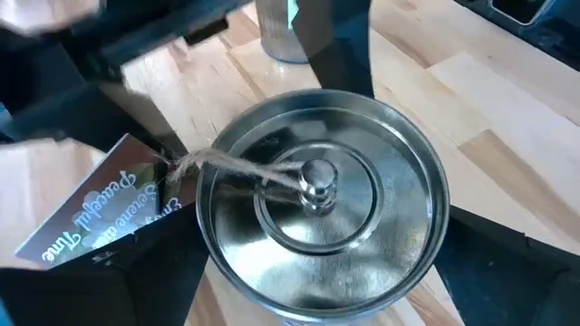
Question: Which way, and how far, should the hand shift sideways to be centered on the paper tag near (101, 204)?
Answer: It comes to 80 millimetres to the left.

